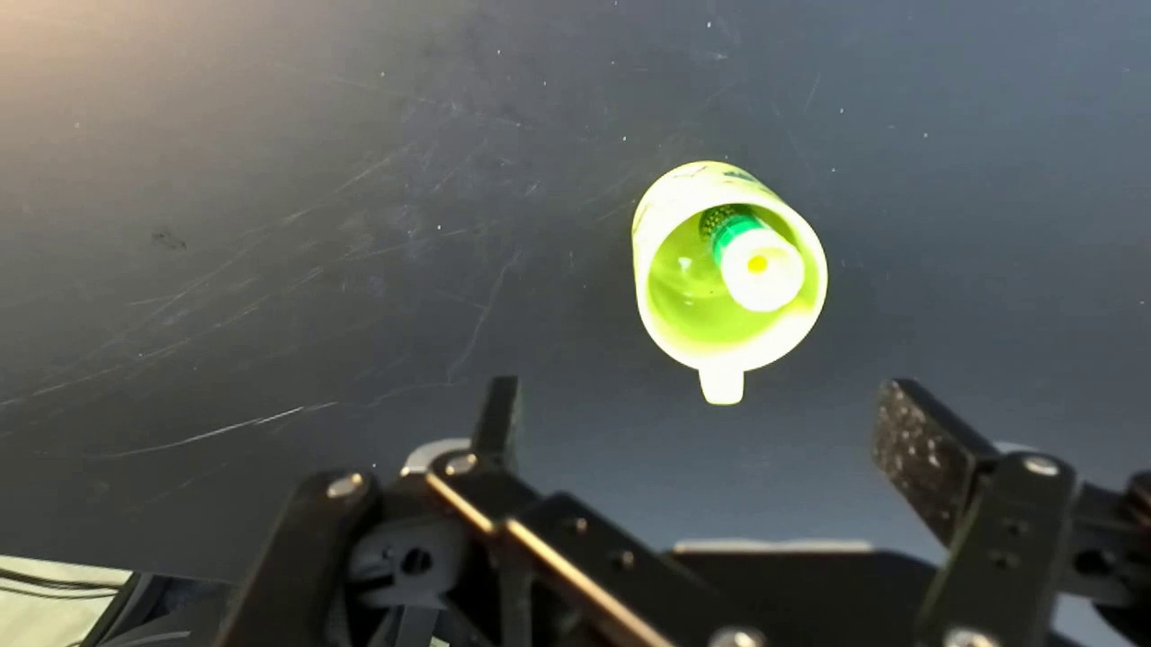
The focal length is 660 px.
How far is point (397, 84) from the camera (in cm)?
36.2
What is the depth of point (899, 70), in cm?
35.0
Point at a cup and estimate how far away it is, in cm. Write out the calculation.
Position in the image: (669, 198)
Edge pixels: (650, 337), (786, 204)
Size in pixels = √((786 - 650)² + (337 - 204)²) = 190 px
Real size ≈ 8.7 cm
Depth = focal length · real size / size in pixels = 660 · 8.7 / 190 = 30.2 cm
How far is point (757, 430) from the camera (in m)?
0.441
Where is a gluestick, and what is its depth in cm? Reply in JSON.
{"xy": [761, 268], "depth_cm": 27.5}
